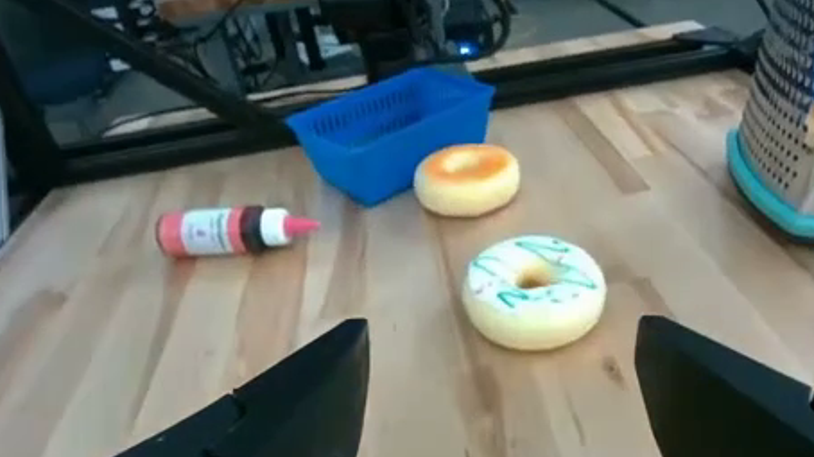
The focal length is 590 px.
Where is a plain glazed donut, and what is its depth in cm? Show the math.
Location: (467, 183)
Edges: (415, 181), (519, 181)
Size in the image = 519 - 415 = 104 px
True size ~ 7.9 cm
Depth = focal length * true size / size in the image = 590 * 7.9 / 104 = 44.8 cm
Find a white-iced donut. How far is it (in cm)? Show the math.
Location: (533, 293)
Edges: (463, 293), (605, 293)
Size in the image = 605 - 463 = 142 px
True size ~ 7.8 cm
Depth = focal length * true size / size in the image = 590 * 7.8 / 142 = 32.4 cm
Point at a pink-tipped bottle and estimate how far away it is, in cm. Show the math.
Location: (223, 230)
Edges: (156, 234), (317, 226)
Size in the image = sqrt((317 - 156)**2 + (234 - 226)**2) = 161 px
True size ~ 11.9 cm
Depth = focal length * true size / size in the image = 590 * 11.9 / 161 = 43.6 cm
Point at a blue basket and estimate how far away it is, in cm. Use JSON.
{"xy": [431, 95], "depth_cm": 55.9}
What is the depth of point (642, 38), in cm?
72.2
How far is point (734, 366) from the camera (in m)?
0.083
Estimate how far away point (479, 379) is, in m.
0.313
